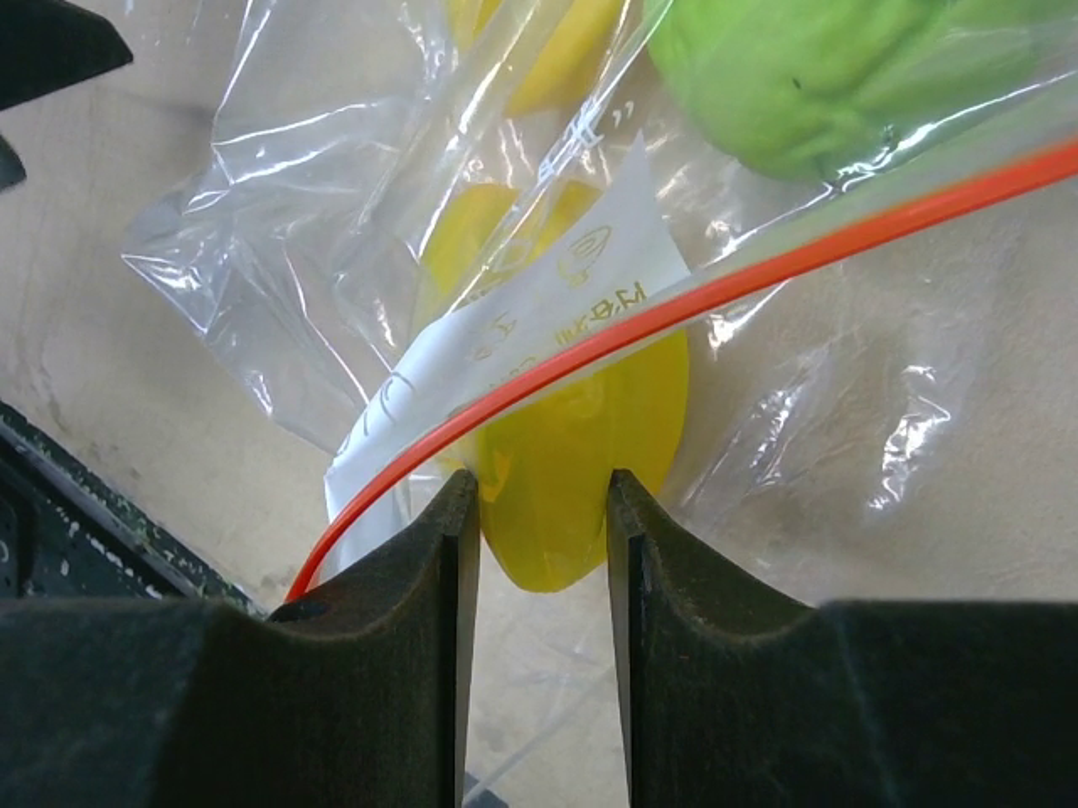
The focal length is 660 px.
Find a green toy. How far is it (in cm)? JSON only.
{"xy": [805, 88], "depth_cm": 13.9}
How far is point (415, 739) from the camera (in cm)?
8.2
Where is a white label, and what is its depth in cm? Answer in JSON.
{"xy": [615, 256], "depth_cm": 12.8}
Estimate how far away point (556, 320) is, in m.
0.13
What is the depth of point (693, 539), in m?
0.10
